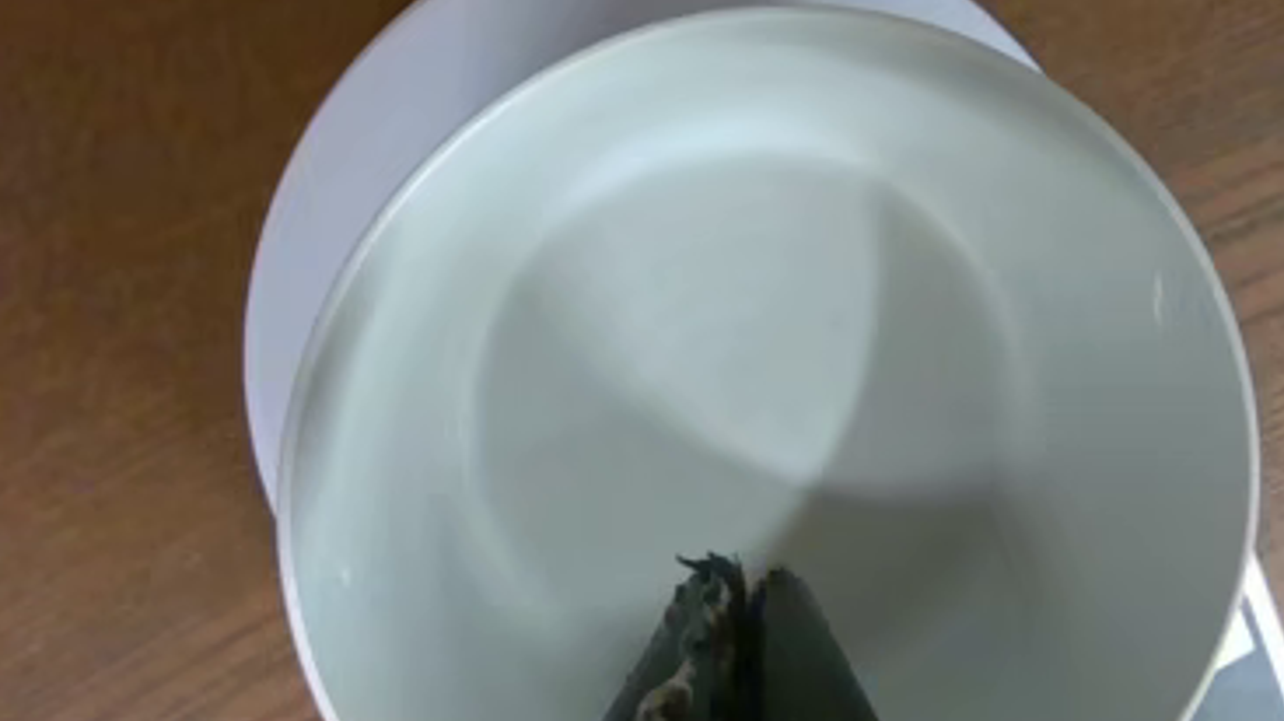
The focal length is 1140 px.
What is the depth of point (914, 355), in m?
0.186
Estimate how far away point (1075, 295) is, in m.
0.170
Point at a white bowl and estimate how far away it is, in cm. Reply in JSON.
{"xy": [778, 309], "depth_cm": 18.2}
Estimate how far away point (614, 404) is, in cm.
17.9
